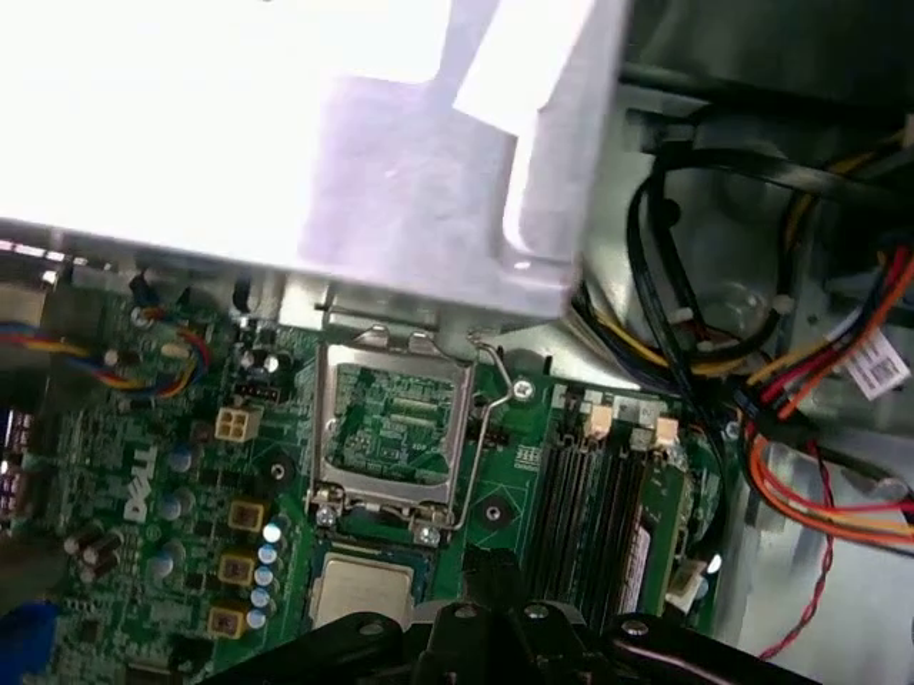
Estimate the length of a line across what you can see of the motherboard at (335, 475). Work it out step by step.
True span ≈ 22.9 cm
Opposite edges: (30, 513), (692, 432)
Span in pixels = √((692 − 30)² + (513 − 432)²) = 667 px
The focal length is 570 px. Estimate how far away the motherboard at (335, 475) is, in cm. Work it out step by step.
Distance = focal length × true span / span in pixels = 570 × 22.9 / 667 = 19.6 cm
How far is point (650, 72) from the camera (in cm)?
19.6
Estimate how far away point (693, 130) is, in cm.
20.0
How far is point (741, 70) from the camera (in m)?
0.184
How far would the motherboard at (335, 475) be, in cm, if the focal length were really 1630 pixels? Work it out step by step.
Distance = focal length × true span / span in pixels = 1630 × 22.9 / 667 = 56.0 cm
